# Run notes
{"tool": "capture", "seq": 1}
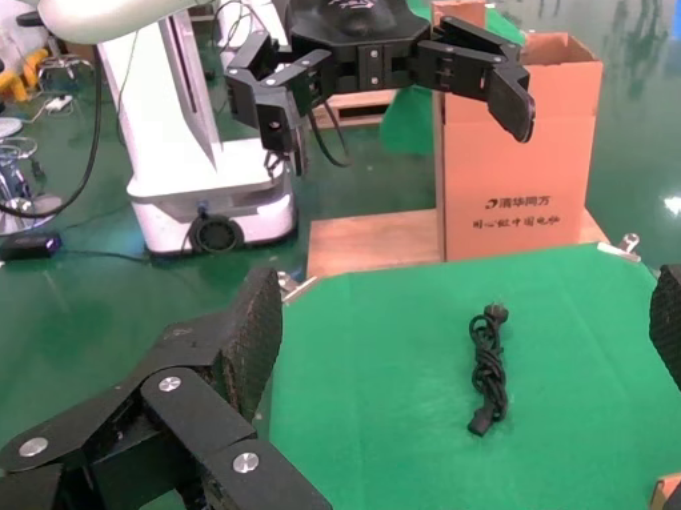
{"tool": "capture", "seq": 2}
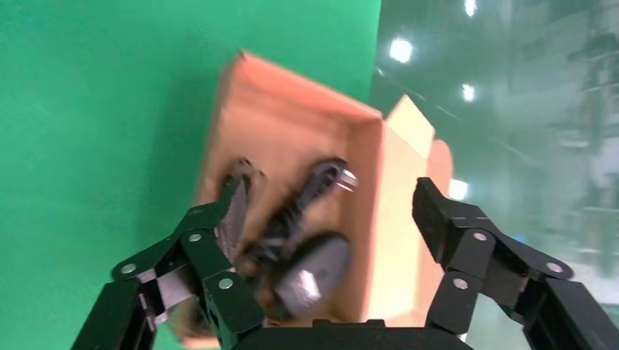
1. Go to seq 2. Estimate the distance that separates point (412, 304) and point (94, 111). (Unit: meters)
0.47 m
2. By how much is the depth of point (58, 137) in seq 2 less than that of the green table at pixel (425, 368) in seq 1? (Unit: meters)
0.54 m
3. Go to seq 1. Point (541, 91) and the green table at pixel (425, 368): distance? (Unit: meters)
0.96 m
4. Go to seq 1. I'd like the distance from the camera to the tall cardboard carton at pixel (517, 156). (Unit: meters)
1.52 m
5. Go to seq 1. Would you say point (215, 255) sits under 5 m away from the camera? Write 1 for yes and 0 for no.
1
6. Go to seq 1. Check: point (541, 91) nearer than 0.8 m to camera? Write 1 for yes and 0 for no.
0
